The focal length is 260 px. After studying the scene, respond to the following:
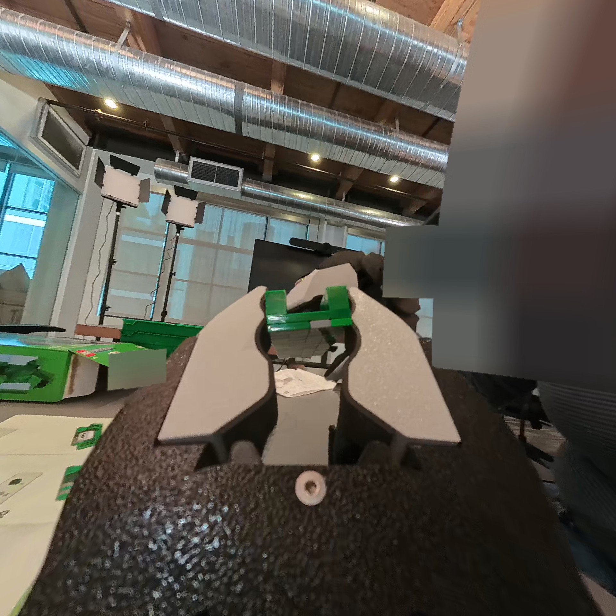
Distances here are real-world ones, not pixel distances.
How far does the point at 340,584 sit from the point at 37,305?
15.774ft

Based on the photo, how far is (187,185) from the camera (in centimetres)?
357.1

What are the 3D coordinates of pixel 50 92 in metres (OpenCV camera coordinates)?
(-2.838, -2.374, 2.852)

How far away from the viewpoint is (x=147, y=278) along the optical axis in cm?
406.1

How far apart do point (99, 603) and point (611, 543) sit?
0.309 meters

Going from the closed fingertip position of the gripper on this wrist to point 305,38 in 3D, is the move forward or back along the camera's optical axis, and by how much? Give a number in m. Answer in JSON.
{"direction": "forward", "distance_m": 1.631}

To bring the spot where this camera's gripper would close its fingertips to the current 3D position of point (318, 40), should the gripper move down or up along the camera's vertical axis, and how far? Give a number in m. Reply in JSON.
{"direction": "up", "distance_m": 1.839}

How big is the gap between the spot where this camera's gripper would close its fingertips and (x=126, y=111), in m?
4.301

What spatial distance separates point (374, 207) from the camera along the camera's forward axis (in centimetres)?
449.6

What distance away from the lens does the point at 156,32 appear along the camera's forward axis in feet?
7.925

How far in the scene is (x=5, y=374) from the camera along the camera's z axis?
1.177 ft

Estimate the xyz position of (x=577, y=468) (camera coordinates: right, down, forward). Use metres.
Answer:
(0.232, 0.139, 0.223)

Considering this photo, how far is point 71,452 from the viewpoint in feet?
0.814

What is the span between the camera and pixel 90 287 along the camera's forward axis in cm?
375.6

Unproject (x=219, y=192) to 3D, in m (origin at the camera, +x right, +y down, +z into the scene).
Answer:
(-1.225, -1.602, 3.580)

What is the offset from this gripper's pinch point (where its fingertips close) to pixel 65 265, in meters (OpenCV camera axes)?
(-3.267, -0.568, 3.334)

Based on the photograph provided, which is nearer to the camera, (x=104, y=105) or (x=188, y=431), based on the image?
(x=188, y=431)

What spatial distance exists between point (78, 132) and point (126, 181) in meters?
2.715

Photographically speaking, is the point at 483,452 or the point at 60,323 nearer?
the point at 483,452

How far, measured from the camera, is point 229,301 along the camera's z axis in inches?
169.50

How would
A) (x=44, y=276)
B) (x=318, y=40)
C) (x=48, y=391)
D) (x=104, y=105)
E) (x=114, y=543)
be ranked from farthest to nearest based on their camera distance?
(x=44, y=276) → (x=104, y=105) → (x=318, y=40) → (x=48, y=391) → (x=114, y=543)

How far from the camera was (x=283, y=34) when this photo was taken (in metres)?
1.767

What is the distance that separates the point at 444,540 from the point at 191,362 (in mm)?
75

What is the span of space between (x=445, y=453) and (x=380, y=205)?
16.175ft

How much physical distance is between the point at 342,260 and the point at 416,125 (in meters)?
3.656

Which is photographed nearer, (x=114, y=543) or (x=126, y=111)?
(x=114, y=543)

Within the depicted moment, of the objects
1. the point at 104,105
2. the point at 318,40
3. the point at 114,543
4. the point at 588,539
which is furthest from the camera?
the point at 104,105
